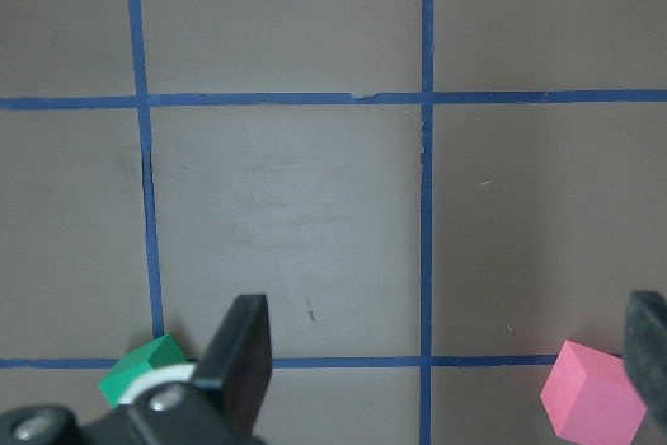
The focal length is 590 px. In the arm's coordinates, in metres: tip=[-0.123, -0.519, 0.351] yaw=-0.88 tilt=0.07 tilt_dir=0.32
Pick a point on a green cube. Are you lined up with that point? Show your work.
Green cube: at (163, 352)
Spot straight below the gripper: (416, 150)
Offset right in the image ≈ -0.220 m
Offset up in the image ≈ -0.167 m
Image right, in the arm's axes = (cos(yaw), sin(yaw)) = (cos(-0.88), sin(-0.88)) = (0.637, -0.771)
Image up, in the arm's axes = (-sin(yaw), cos(yaw)) = (0.771, 0.637)
Move = offset right · image right + offset up · image up = -0.220 · (0.637, -0.771) + (-0.167) · (0.771, 0.637) = (-0.269, 0.063) m
New position = tip + move = (-0.123, -0.519) + (-0.269, 0.063) = (-0.392, -0.456) m
Length of the move = √((-0.269)² + 0.063²) = 0.276 m
Lined up (within 0.02 m)? 0.276 ≥ 0.02, so no
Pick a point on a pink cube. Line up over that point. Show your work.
Pink cube: at (595, 410)
Spot straight below the gripper: (416, 150)
Offset right in the image ≈ 0.137 m
Offset up in the image ≈ -0.204 m
Image right, in the arm's axes = (cos(yaw), sin(yaw)) = (cos(-0.88), sin(-0.88)) = (0.637, -0.771)
Image up, in the arm's axes = (-sin(yaw), cos(yaw)) = (0.771, 0.637)
Move = offset right · image right + offset up · image up = 0.137 · (0.637, -0.771) + (-0.204) · (0.771, 0.637) = (-0.070, -0.236) m
New position = tip + move = (-0.123, -0.519) + (-0.070, -0.236) = (-0.193, -0.755) m
Length of the move = √((-0.070)² + (-0.236)²) = 0.246 m
Lined up before the move (within 0.02 m)? 0.246 ≥ 0.02, so no
